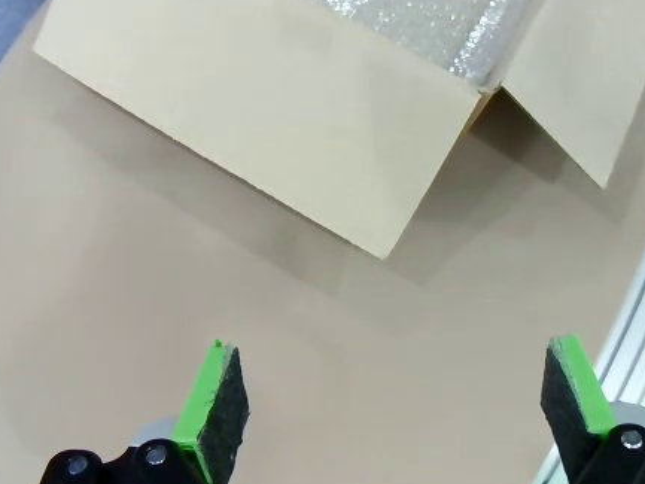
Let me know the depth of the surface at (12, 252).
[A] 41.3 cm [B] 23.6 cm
A
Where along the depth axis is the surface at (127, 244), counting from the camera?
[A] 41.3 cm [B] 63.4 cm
A
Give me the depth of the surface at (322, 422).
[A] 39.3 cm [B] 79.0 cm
A
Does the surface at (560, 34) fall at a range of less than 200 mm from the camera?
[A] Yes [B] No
B
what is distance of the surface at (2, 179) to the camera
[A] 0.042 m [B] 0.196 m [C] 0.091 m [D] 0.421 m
D
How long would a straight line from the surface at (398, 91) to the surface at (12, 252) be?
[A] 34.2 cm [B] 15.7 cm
A
